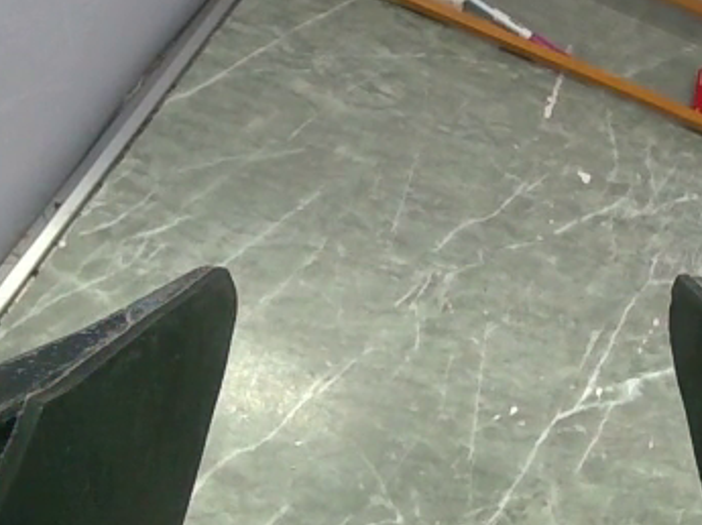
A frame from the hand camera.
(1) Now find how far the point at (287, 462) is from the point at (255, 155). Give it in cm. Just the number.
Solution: 22
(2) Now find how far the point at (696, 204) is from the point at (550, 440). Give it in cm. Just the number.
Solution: 27
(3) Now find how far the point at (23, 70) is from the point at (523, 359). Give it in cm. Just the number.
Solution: 36
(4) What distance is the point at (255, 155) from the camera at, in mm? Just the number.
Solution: 592
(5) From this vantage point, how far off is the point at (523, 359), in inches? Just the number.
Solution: 22
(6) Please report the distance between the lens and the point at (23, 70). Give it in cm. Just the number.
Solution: 45
